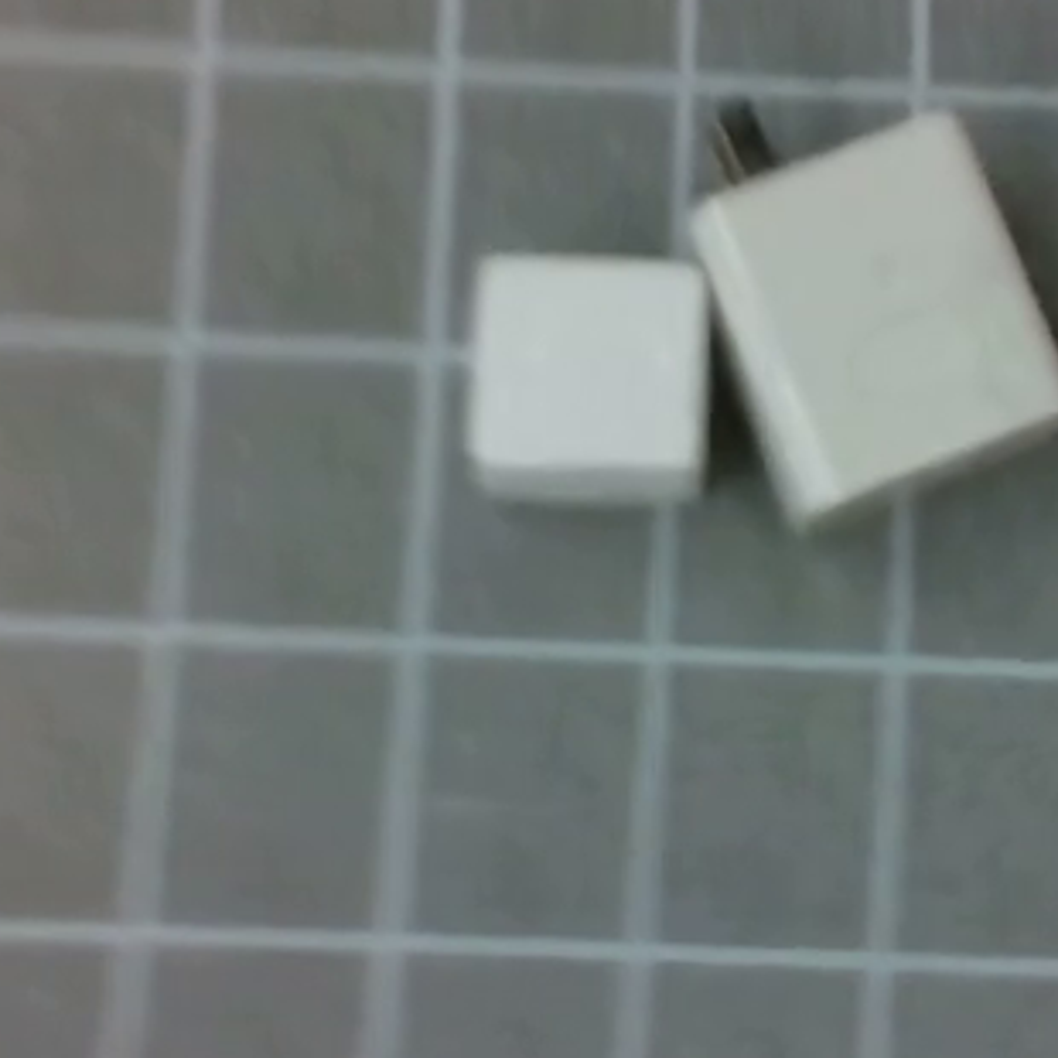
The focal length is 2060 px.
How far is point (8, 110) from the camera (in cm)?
34.4
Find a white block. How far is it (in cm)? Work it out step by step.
Pixel: (592, 342)
Edges: (587, 261), (587, 503)
Size in the image = 503 - 261 = 242 px
Actual size ≈ 3.7 cm
Depth = focal length · actual size / size in the image = 2060 · 3.7 / 242 = 31.5 cm
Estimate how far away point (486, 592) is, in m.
0.341
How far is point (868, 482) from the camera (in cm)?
31.1
